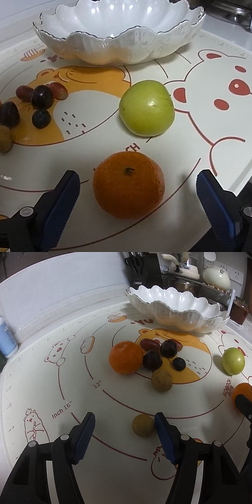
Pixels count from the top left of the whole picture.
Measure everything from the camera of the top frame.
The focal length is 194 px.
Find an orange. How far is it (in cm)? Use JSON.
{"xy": [129, 184], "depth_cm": 10.8}
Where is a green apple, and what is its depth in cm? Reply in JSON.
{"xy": [147, 107], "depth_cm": 15.1}
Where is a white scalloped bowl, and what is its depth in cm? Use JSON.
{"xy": [166, 37], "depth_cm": 20.9}
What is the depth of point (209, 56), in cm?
29.9
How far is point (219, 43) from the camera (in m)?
0.345
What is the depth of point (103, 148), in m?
0.169
